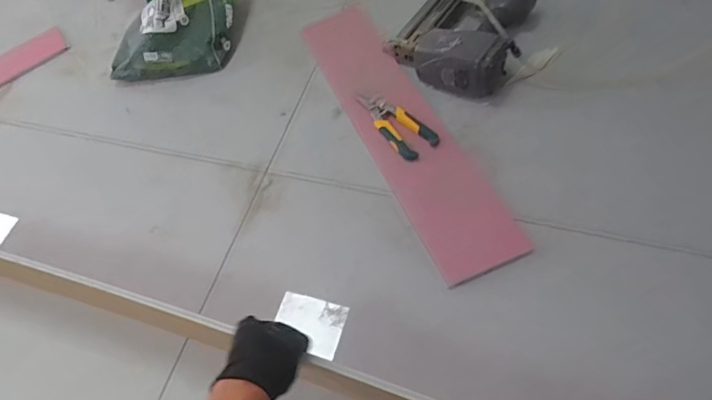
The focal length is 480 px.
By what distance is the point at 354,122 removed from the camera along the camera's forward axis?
0.921 metres

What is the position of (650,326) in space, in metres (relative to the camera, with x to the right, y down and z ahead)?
(0.452, 0.198, 0.778)

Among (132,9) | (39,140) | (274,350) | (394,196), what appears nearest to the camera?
(274,350)

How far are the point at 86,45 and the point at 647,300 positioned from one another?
125.8 centimetres

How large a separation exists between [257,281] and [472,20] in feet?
2.058

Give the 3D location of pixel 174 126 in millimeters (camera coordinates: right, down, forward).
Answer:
(-383, -153, 1000)

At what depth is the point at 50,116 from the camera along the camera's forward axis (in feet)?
3.379

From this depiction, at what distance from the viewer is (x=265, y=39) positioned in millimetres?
1019

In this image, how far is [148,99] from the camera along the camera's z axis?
102.0 centimetres

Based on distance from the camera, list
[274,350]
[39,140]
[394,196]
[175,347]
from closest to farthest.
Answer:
[274,350] → [175,347] → [394,196] → [39,140]

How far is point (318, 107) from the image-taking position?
959mm

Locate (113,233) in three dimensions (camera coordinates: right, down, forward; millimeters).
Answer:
(-443, 62, 848)

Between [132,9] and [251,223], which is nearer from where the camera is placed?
[251,223]

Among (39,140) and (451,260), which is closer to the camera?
(451,260)

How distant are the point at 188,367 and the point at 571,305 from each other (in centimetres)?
60.7

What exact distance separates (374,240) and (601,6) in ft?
2.650

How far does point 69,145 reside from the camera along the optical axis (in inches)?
38.65

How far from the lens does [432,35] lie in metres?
0.907

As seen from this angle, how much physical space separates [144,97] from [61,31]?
1.228ft

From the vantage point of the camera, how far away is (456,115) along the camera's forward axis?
3.075ft

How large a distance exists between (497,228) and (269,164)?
0.428 metres

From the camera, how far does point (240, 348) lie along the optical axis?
505mm

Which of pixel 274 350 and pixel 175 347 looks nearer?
pixel 274 350
